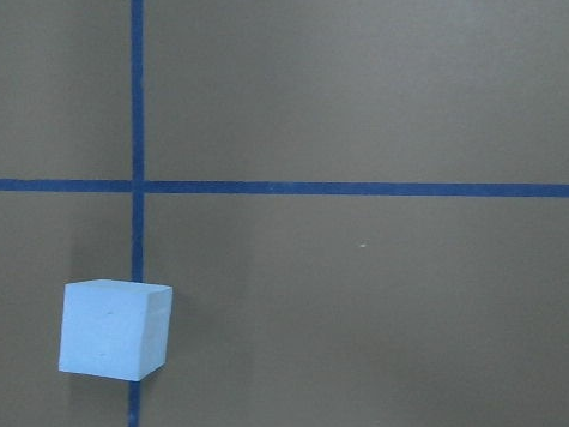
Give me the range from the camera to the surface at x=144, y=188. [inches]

17.7 inches

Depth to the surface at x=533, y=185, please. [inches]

16.4 inches

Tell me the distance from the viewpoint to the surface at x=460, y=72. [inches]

16.8 inches

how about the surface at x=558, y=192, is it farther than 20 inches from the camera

no

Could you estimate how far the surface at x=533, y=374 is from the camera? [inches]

16.1 inches

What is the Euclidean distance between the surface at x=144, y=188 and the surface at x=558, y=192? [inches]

12.7 inches

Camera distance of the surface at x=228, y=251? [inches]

17.3 inches

